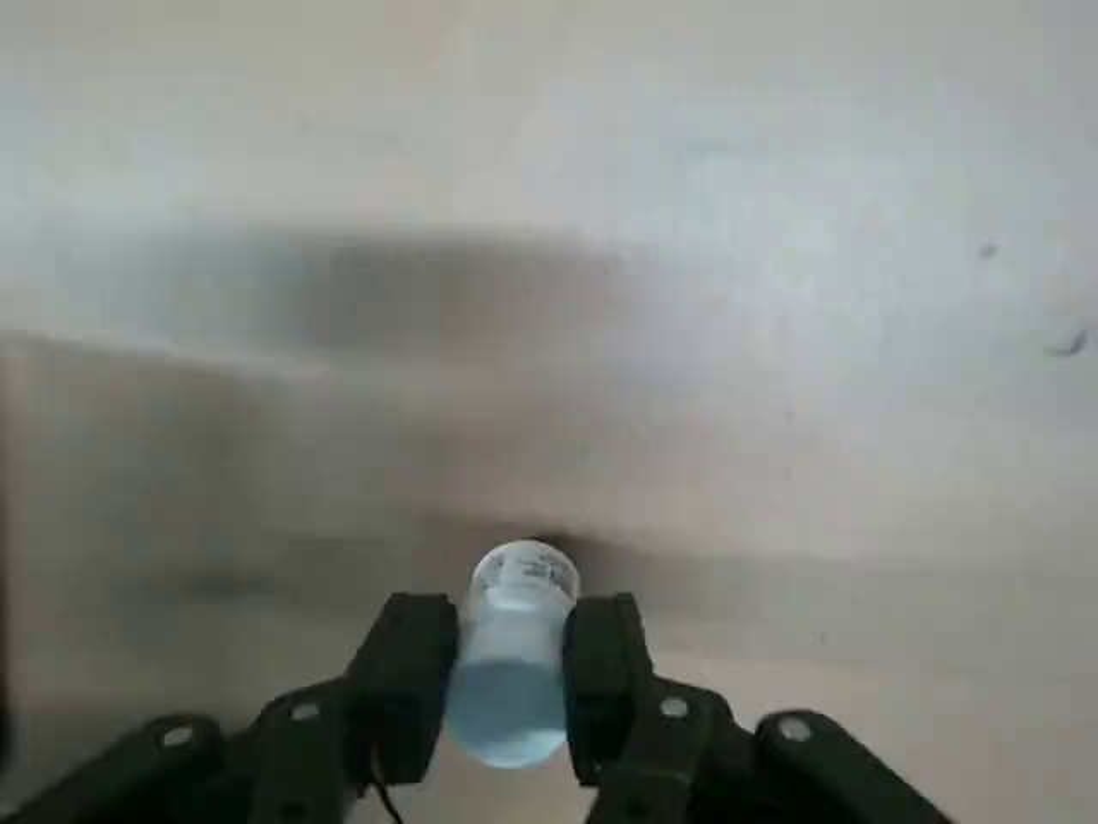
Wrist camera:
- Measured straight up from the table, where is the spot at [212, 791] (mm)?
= 117
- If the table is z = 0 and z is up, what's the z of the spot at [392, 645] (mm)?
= 87
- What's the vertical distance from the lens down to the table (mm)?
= 190
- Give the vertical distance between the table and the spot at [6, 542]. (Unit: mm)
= 0
